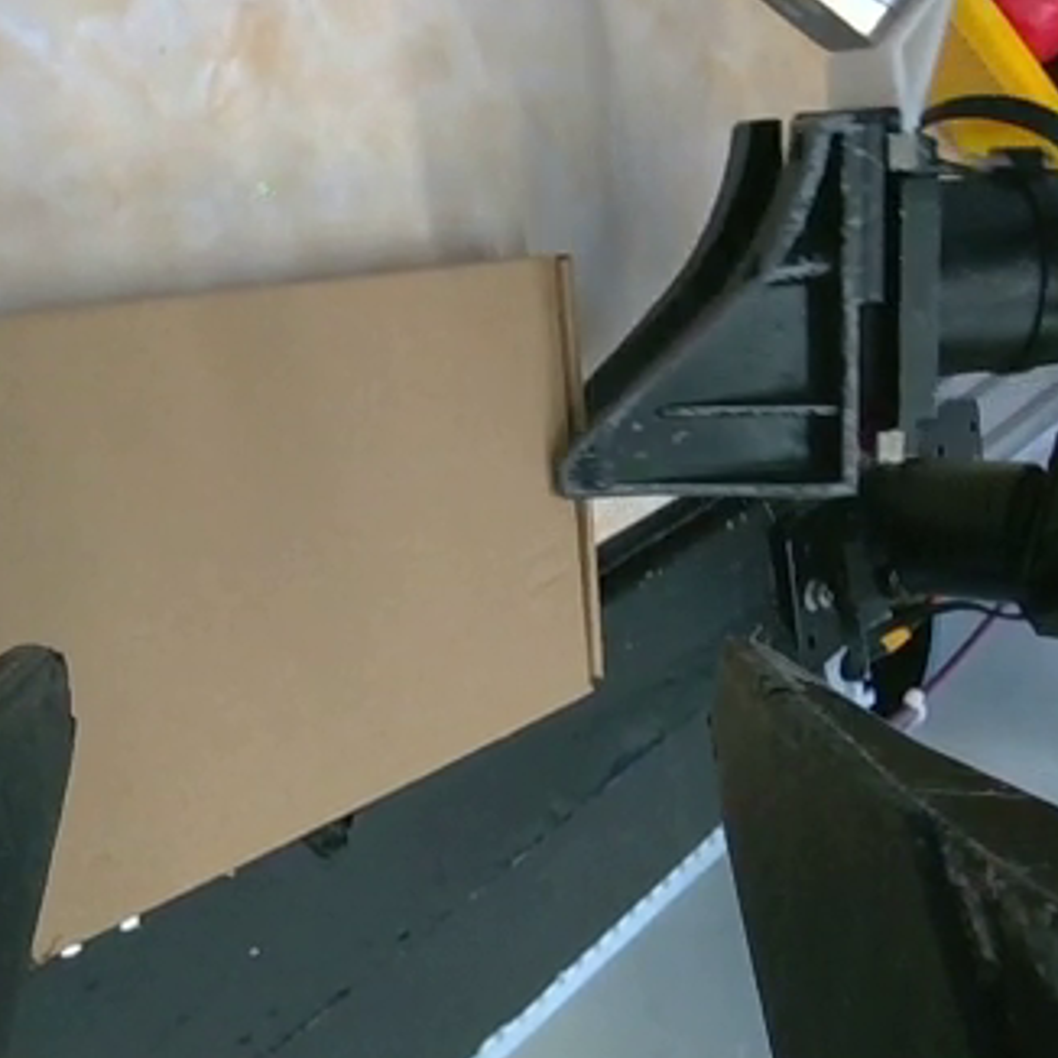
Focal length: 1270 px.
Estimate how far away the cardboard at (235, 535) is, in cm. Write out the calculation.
Real size ≈ 13.1 cm
Edge pixels: (205, 295), (274, 846)
Size in the image = √((274 − 205)² + (846 − 295)²) = 555 px
Depth = focal length × real size ÷ size in the image = 1270 × 13.1 ÷ 555 = 30.0 cm
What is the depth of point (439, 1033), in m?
0.394
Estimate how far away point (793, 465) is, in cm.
35.6
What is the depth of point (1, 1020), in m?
0.123
